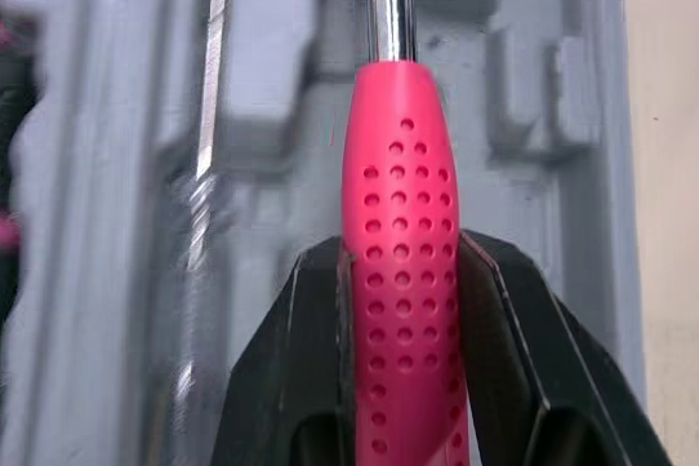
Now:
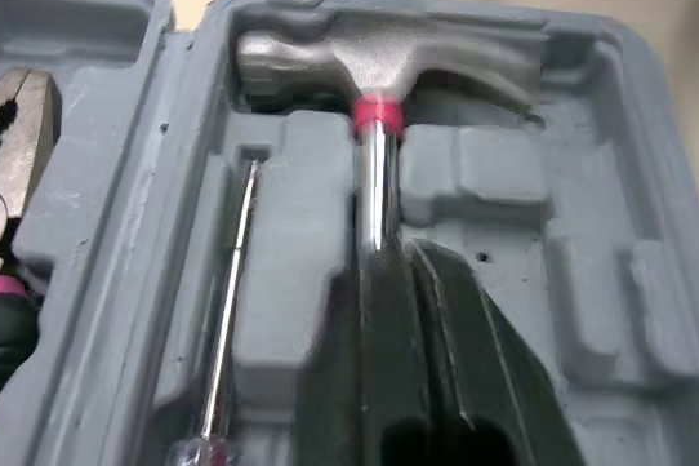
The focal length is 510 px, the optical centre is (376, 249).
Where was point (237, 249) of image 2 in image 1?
[220, 14]
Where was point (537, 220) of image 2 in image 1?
[483, 12]
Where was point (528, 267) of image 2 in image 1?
[471, 54]
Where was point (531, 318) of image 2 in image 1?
[469, 98]
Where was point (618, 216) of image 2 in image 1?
[552, 13]
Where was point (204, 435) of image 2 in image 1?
[200, 177]
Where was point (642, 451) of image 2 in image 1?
[541, 204]
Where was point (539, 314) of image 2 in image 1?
[476, 95]
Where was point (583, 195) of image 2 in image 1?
out of view
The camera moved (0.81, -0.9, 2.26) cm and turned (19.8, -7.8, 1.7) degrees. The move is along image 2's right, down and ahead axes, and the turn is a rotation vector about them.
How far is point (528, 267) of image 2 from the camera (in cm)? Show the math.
Match in image 1: (471, 54)
Lens distortion: small
With the camera's turn undone = (471, 54) rotated by (-19.8, 7.8, -1.7) degrees = (533, 232)
Disparity in y = 232 - 267 = -35 px
Pixels from centre = 232 - 249 = -17 px
Depth = (focal length * move down - pixels from centre * move ahead) / disparity = (510 * (-0.9) - (-17) * 2.26) / (-35) = (-459 - (-38.42)) / (-35) = -420.58 / (-35) = 12.0 cm
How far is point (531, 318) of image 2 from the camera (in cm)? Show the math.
Match in image 1: (469, 98)
Lens distortion: small
With the camera's turn undone = (469, 98) rotated by (-19.8, 7.8, -1.7) degrees = (536, 273)
Disparity in y = 273 - 318 = -45 px
Pixels from centre = 273 - 249 = 24 px
Depth = (focal length * move down - pixels from centre * move ahead) / disparity = (510 * (-0.9) - 24 * 2.26) / (-45) = (-459 - 54.24) / (-45) = -513.24 / (-45) = 11.4 cm
